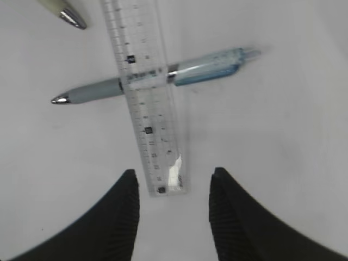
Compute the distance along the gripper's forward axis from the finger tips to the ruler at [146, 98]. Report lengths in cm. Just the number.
7.9
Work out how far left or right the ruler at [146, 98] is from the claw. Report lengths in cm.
1.7 left
